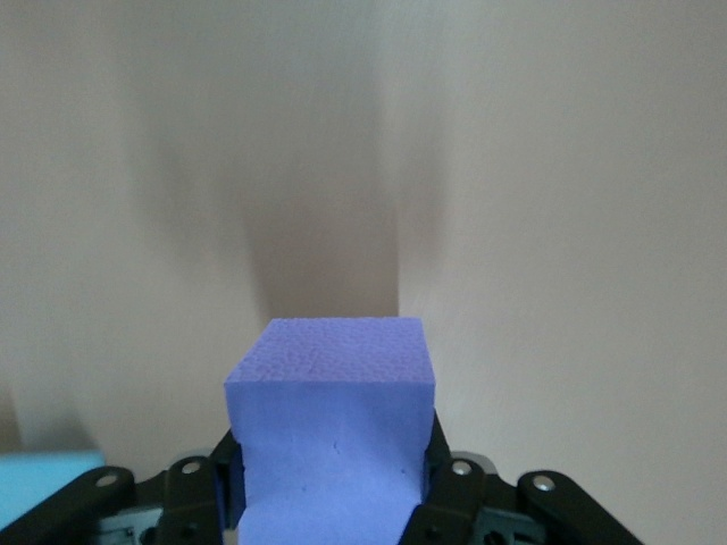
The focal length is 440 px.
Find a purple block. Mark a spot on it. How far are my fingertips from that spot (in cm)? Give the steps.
Where the fingertips would meet: at (339, 443), depth ~ 16.4 cm
Purple block: at (332, 394), depth ~ 11.9 cm
Ahead = object depth - fingertip depth = 11.9 - 16.4 = -4.5 cm
Right of the fingertips ~ 0.1 cm
Down from the fingertips ~ -3.0 cm
Straight-line distance = sqrt(ahead**2 + right**2 + down**2) = sqrt((-4.5)**2 + 0.1**2 + (-3.0)**2) = 5.4 cm
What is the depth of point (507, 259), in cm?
21.7
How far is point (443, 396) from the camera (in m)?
0.233
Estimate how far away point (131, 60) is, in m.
0.195
